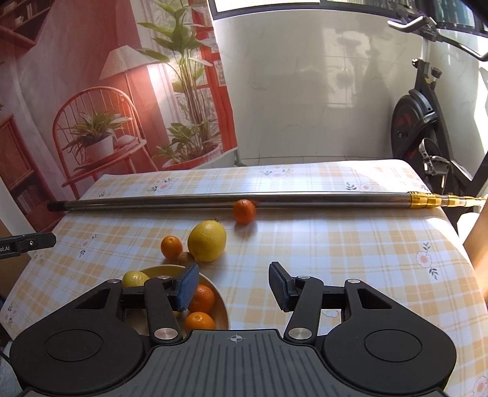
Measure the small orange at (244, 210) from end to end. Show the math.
Actual size ~ 4.0 cm
Opposite edges: (244, 199), (244, 224)
Apparent size = 224 - 199 = 25 px
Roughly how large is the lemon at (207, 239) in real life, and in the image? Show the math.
Actual size ~ 5.9 cm
Opposite edges: (207, 220), (207, 261)
Apparent size = 261 - 220 = 41 px
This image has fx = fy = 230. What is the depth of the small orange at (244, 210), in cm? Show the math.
Depth = focal length * actual size / apparent size = 230 * 4.0 / 25 = 36.8 cm
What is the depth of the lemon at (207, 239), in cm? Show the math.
Depth = focal length * actual size / apparent size = 230 * 5.9 / 41 = 33.1 cm
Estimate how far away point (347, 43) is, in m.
0.910
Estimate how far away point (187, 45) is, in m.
0.862
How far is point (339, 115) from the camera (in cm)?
123.3
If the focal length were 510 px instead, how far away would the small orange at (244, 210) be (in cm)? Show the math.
Depth = focal length * actual size / apparent size = 510 * 4.0 / 25 = 81.6 cm
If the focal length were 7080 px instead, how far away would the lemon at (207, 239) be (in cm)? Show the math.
Depth = focal length * actual size / apparent size = 7080 * 5.9 / 41 = 1018.8 cm
